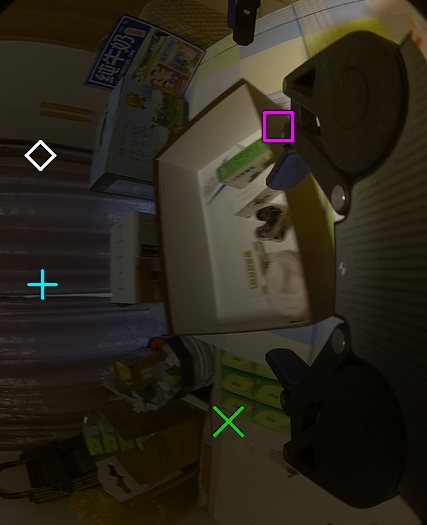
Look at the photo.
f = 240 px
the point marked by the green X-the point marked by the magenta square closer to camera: point marked by the magenta square
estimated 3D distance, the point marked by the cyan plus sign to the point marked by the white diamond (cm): 72.4
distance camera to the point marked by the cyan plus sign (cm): 111.2
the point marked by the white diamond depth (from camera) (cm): 100.9
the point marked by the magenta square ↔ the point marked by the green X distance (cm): 94.1
